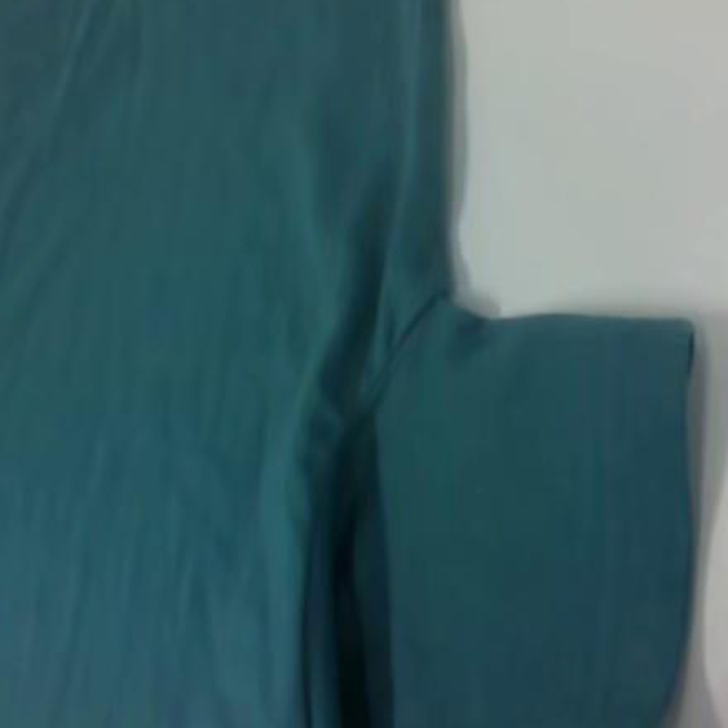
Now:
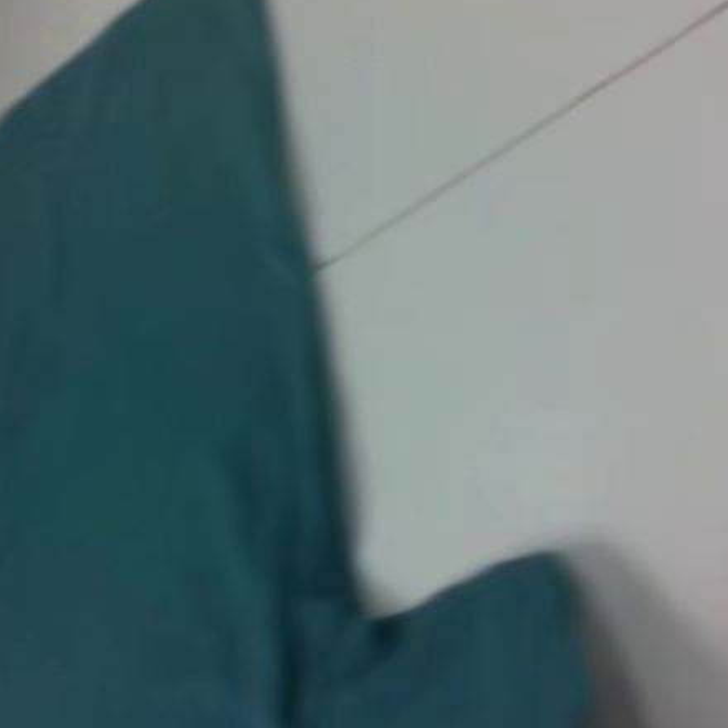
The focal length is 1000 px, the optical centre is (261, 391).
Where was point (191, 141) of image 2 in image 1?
out of view
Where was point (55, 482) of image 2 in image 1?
[134, 166]
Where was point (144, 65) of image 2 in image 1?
out of view
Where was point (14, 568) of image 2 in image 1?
[90, 254]
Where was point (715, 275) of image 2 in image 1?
out of view
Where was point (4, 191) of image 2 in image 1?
out of view
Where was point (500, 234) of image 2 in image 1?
out of view
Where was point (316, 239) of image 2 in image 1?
out of view
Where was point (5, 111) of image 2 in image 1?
out of view
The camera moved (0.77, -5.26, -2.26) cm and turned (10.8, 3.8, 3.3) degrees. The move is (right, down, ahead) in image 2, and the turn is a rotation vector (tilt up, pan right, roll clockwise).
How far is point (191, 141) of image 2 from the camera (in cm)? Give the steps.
In image 1: out of view, so can't triangulate
Estimated depth ≈ 50.9 cm
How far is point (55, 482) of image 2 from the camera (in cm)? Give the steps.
In image 1: (134, 166)
Lens distortion: small
Without the rotation = (134, 166) rotated by (-10.8, -3.8, -3.3) degrees = (62, 366)
Shift in y = 366 - 482 = -116 px
Pixels from centre = 366 - 391 = -25 px
Depth = (focal length · move down - pixels from centre · move ahead) / shift = (1000 · (-5.26) - (-25) · (-2.26)) / (-116) = (-5260 - 56.5) / (-116) = -5316.5 / (-116) = 45.8 cm
